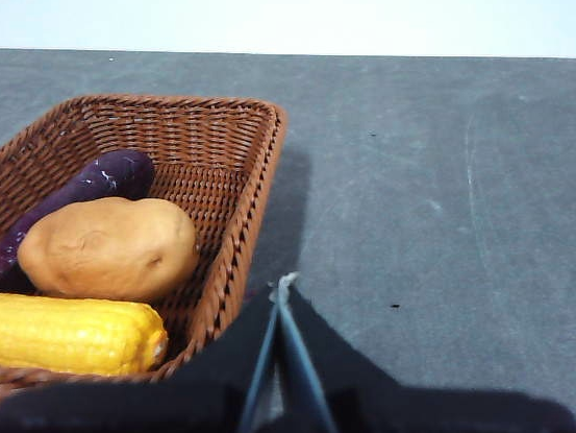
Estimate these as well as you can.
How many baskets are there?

Just one.

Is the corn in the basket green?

No, the corn in the basket is yellow.

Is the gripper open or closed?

It looks closed.

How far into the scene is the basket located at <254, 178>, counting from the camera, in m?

0.300

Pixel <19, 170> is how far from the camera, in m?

0.329

